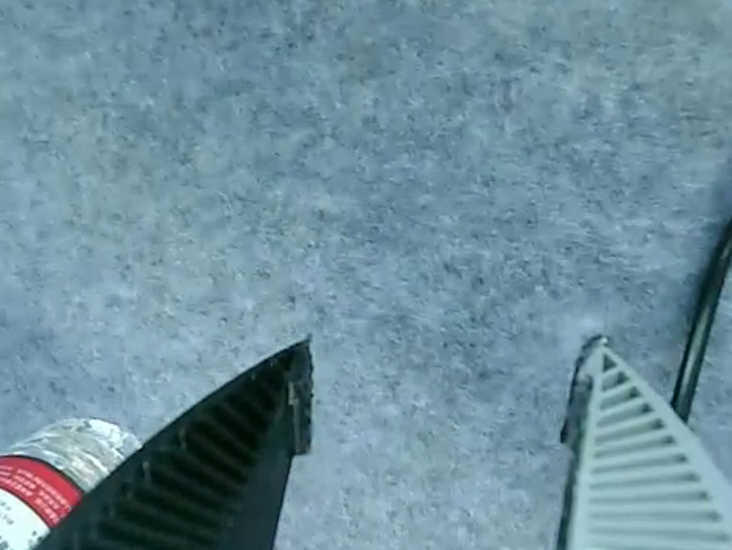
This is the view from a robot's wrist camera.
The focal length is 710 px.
[request] Which one is more distant from the lens: point (491, 215) or point (14, 101)?
[a] point (14, 101)
[b] point (491, 215)
[reply] [a]
[request] Point (2, 259) closer than 400 millimetres to the lens?
[a] No
[b] Yes
[reply] [b]
[request] Please report the distance between the lens and point (214, 490).
[a] 98 millimetres
[b] 43 millimetres
[c] 65 millimetres
[reply] [a]
[request] How far is point (214, 490) away from point (417, 327)?
[a] 294 millimetres
[b] 73 millimetres
[c] 147 millimetres
[d] 37 millimetres
[reply] [c]
[request] Length of the straight line joining point (14, 101) and point (491, 215)?
[a] 363 millimetres
[b] 199 millimetres
[c] 662 millimetres
[reply] [b]
